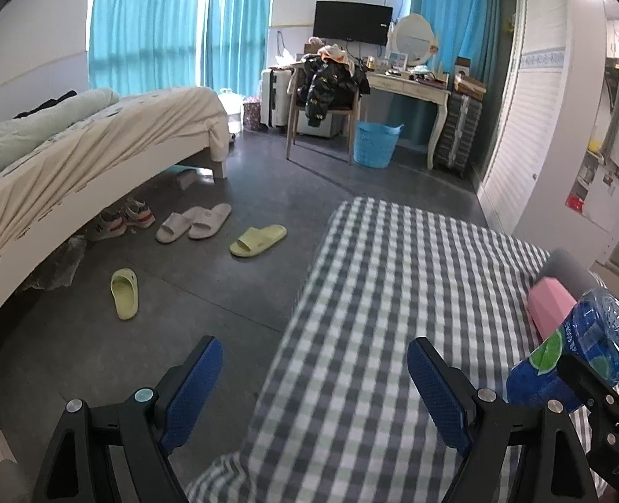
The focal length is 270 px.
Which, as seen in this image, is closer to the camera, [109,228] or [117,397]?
[117,397]

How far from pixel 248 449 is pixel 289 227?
1124 millimetres

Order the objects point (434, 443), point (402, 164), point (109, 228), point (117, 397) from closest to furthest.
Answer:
point (434, 443) → point (117, 397) → point (109, 228) → point (402, 164)

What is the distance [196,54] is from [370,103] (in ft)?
7.477

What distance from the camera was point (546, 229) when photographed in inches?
36.34

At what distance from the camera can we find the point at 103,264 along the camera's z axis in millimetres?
956

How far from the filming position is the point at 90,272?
2.993 ft

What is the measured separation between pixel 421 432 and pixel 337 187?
1.552 meters

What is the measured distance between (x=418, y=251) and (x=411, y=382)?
6.87 inches

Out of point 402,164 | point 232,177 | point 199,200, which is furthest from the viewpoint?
point 402,164

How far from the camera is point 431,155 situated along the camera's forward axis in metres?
2.022

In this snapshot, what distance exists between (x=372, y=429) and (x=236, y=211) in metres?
1.272

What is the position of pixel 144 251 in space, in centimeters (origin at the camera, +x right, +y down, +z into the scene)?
(-72.1, -0.8, 103.5)

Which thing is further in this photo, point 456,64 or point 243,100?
point 243,100

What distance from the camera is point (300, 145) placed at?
7.222ft

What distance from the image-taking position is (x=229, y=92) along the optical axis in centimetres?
272.2

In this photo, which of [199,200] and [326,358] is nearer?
[326,358]

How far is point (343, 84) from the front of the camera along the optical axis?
143.4 centimetres

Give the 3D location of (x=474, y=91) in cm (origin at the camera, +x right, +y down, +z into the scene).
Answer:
(128.9, -129.5, 157.2)

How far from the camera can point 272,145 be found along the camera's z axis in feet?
7.076

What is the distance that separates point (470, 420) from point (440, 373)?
0.024 m

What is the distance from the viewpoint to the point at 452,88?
1.759m

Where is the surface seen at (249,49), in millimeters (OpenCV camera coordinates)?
(-705, -2389, 2479)
